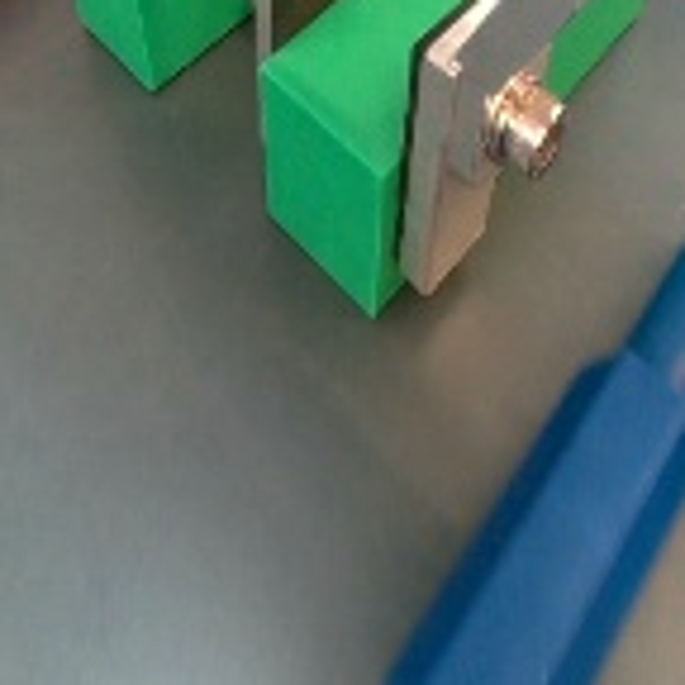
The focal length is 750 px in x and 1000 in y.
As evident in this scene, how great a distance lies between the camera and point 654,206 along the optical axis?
16.0cm

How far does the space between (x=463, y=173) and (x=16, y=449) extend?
8.7cm

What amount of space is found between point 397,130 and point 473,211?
0.062ft

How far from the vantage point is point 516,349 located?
144 mm

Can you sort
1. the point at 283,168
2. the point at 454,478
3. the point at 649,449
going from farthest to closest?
the point at 283,168
the point at 454,478
the point at 649,449

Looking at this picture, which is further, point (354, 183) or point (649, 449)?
point (354, 183)

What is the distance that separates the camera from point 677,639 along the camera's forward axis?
0.120 m

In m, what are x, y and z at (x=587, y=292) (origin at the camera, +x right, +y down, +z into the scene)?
(0.049, -0.008, 0.150)

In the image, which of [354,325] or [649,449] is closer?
[649,449]

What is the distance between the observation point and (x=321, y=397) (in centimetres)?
13.8

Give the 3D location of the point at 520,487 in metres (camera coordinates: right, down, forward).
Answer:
(0.027, 0.016, 0.114)

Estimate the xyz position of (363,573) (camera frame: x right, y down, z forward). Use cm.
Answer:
(0.3, 2.8, 12.4)

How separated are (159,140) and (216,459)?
0.064m

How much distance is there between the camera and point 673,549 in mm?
126

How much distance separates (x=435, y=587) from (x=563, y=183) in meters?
0.076

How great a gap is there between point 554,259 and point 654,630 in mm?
58

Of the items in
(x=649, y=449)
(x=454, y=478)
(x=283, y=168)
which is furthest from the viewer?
(x=283, y=168)

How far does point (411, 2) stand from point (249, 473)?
0.262 ft

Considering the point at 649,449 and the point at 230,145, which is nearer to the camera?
the point at 649,449

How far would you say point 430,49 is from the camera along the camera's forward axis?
0.118 meters

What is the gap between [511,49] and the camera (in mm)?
109

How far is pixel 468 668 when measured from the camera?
0.317 feet

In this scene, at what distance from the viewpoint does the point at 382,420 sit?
0.447 ft
